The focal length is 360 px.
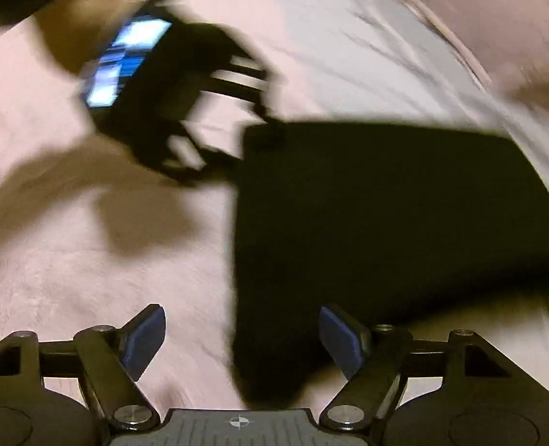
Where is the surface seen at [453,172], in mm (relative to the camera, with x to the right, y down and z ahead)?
(186, -51, 335)

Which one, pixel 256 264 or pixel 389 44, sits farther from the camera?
pixel 389 44

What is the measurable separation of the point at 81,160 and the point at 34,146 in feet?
0.241

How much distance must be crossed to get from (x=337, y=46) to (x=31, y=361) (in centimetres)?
62.3

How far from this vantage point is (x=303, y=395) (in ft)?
0.651

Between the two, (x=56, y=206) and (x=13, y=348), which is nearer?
(x=13, y=348)

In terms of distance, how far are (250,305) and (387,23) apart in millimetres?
682

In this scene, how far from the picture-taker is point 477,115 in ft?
1.436

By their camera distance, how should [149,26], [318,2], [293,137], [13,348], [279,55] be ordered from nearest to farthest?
[13,348] → [149,26] → [293,137] → [279,55] → [318,2]

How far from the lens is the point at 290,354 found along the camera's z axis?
0.212m

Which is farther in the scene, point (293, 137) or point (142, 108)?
point (293, 137)

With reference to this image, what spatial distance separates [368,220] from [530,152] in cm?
33.4

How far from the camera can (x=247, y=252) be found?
257 millimetres

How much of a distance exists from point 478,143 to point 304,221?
0.885ft

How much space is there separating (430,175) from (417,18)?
628 millimetres

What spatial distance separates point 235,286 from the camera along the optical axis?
0.240 metres

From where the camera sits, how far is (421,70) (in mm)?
511

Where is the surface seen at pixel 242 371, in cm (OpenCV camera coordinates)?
(-1.8, 9.0, 20.3)

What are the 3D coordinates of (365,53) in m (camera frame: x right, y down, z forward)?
(0.164, -0.291, 0.557)

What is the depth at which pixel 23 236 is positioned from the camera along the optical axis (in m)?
0.237

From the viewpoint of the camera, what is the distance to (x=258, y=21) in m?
0.595

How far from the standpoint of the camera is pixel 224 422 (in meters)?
0.055

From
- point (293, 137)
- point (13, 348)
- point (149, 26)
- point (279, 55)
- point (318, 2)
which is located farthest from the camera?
point (318, 2)
